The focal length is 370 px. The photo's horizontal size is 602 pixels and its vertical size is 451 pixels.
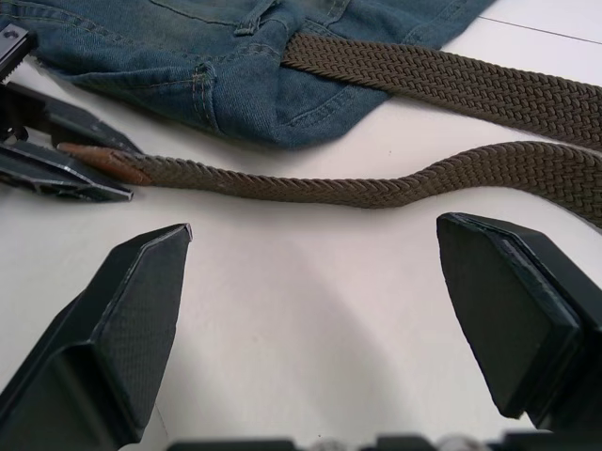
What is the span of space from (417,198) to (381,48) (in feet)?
0.346

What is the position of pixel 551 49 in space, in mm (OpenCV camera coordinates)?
(177, -118, 249)

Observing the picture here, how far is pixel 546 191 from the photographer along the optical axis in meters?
0.182

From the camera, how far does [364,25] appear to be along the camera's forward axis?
9.98 inches

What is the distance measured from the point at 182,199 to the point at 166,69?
0.072 metres

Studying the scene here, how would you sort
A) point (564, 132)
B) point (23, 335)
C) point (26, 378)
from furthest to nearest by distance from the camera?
1. point (564, 132)
2. point (23, 335)
3. point (26, 378)

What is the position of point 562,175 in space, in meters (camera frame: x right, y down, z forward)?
(0.132, -0.022, 0.179)

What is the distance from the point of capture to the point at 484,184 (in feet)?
0.612

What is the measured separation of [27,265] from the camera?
16.9 cm

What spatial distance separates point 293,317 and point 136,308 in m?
0.092

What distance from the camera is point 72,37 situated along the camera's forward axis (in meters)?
0.235

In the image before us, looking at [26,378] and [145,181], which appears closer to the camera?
[26,378]

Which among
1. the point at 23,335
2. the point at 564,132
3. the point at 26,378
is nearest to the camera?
the point at 26,378

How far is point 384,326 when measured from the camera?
5.90 inches

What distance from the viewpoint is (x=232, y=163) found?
0.644ft

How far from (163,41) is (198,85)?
78mm

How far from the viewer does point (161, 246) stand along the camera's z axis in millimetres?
83

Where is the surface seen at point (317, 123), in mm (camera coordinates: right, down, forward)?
(11, -52, 198)

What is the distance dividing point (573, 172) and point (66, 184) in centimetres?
24.8

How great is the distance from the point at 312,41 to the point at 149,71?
3.90 inches

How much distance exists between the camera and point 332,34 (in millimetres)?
242

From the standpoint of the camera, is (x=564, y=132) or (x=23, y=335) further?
(x=564, y=132)

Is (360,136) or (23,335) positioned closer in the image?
(23,335)
